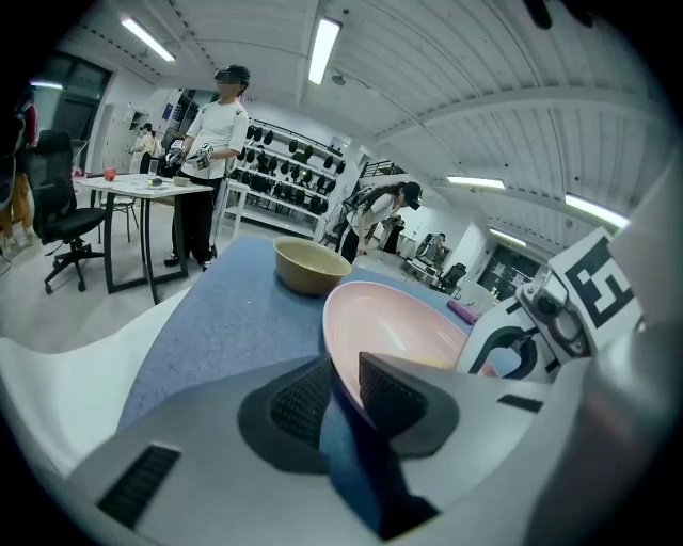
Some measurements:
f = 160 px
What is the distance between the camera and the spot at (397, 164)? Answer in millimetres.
Around 3329mm
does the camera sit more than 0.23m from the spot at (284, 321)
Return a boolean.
False
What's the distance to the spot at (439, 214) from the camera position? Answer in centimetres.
Around 423.1cm
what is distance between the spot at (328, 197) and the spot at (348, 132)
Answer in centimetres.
Around 165.9cm
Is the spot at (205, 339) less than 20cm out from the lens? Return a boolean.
True
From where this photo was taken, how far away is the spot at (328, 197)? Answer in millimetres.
Around 2977mm
